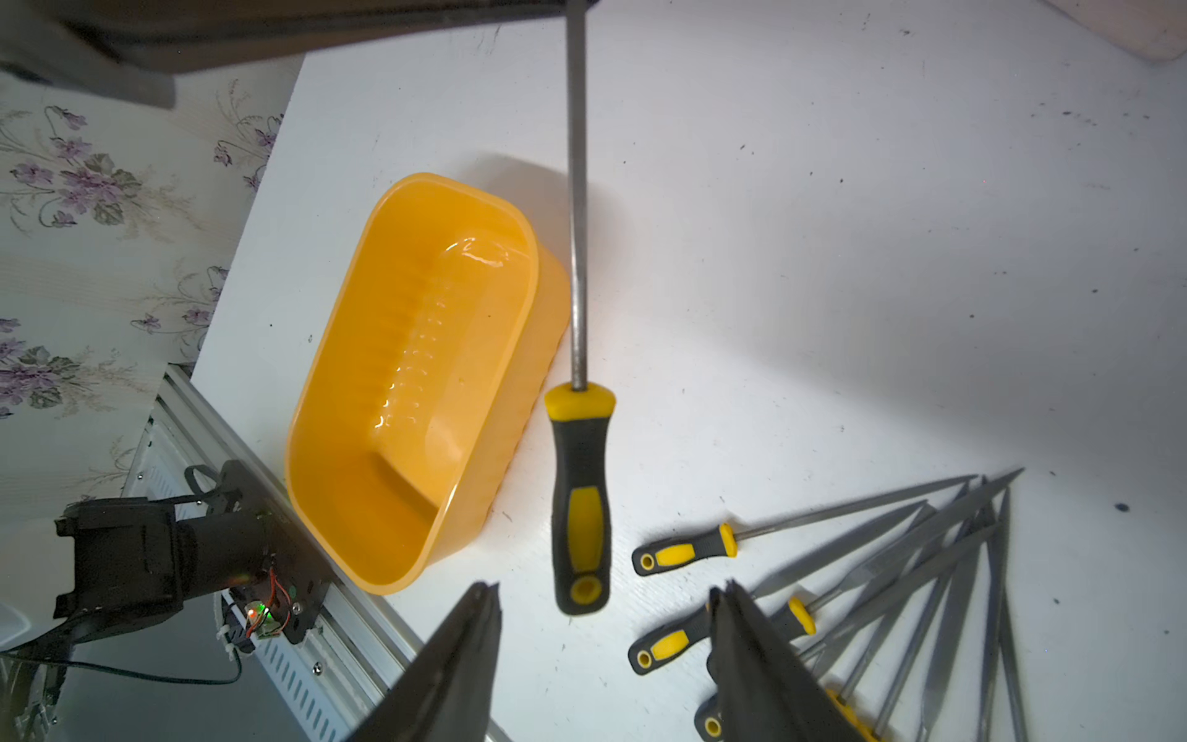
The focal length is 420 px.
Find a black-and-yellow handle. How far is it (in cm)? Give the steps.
Location: (665, 554)
Endpoints: (632, 561), (734, 539)
Span in pixels = √((734 - 632)² + (561 - 539)²) = 104 px
True span ≈ 6.0 cm
Distance = focal length × true span / span in pixels = 420 × 6.0 / 104 = 24.2 cm
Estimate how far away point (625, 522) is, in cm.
26.4
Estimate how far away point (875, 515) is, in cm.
21.0
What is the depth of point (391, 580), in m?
0.260
